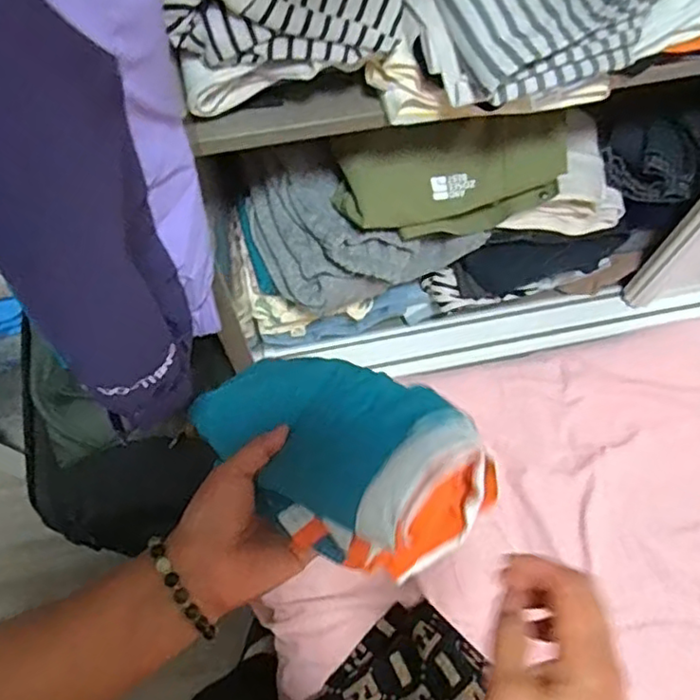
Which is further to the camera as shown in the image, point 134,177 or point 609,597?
point 609,597

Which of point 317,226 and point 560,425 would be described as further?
point 560,425

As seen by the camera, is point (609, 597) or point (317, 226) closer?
point (317, 226)

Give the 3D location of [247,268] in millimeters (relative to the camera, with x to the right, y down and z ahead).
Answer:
(-133, -105, 826)

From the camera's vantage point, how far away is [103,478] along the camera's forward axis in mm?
737

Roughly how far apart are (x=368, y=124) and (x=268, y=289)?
28.6 cm

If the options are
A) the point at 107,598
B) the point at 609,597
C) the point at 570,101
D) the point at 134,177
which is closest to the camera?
the point at 134,177

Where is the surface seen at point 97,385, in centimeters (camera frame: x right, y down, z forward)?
(-12.4, 1.7, 31.2)

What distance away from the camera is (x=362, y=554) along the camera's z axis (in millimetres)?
352

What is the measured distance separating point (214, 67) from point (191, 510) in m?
0.329

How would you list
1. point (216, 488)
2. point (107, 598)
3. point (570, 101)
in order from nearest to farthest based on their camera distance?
point (107, 598) < point (216, 488) < point (570, 101)

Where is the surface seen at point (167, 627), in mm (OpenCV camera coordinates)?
(-102, 155, 356)

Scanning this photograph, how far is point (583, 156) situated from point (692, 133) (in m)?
0.124

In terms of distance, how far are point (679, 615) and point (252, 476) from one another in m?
0.630

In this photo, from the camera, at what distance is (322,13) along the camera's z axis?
1.512 ft

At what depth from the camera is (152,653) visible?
0.353 metres

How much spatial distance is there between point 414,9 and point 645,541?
667 mm

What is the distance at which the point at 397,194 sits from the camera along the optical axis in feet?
2.214

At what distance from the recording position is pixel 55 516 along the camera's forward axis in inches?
29.27

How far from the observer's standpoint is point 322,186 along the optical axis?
0.717m

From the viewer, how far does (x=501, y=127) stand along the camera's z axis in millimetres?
675

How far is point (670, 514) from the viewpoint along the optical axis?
801 millimetres

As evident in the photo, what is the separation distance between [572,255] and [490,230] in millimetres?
125
